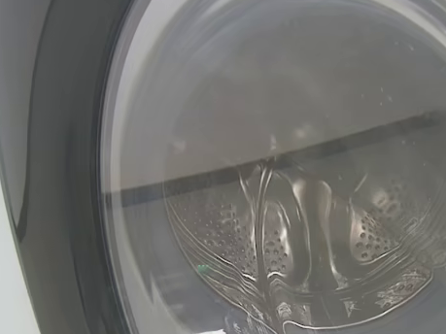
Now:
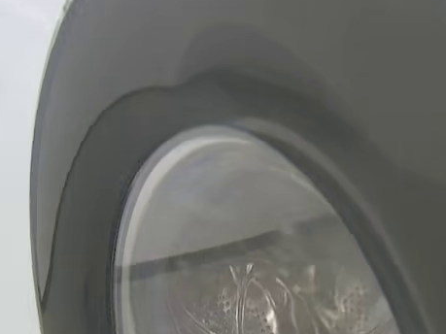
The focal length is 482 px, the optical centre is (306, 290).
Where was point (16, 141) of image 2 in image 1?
out of view
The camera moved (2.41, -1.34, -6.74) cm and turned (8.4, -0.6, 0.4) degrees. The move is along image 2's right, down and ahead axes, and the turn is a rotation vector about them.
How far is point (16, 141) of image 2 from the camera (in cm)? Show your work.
Same point in image 1: out of view, so can't triangulate
Depth ≈ 37.2 cm
